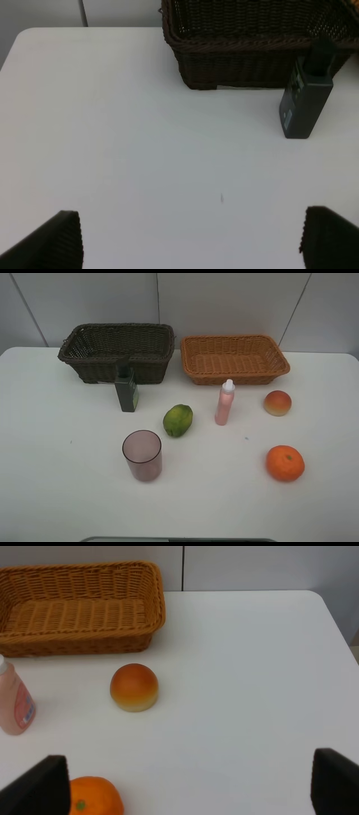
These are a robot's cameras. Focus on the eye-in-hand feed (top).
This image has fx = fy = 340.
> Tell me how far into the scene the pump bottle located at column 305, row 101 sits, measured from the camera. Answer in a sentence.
The pump bottle located at column 305, row 101 sits 42.0 cm from the camera.
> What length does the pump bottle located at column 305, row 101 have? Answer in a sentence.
Measured along its longest side, the pump bottle located at column 305, row 101 is about 14.2 cm.
